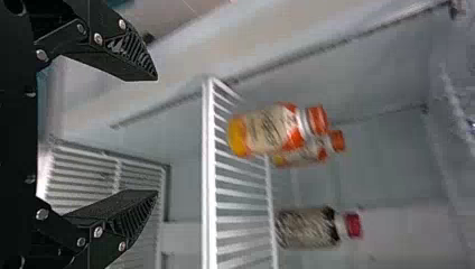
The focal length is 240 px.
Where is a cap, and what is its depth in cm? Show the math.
Position in the image: (317, 114)
Edges: (315, 106), (320, 134)
Apparent span = sqrt((320 - 315)^2 + (134 - 106)^2) = 28 px
Physical span ≈ 3.4 cm
Depth = focal length * physical span / apparent span = 240 * 3.4 / 28 = 29.1 cm
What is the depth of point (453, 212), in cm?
42.2
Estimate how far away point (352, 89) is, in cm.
41.4
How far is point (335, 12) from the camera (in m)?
0.258
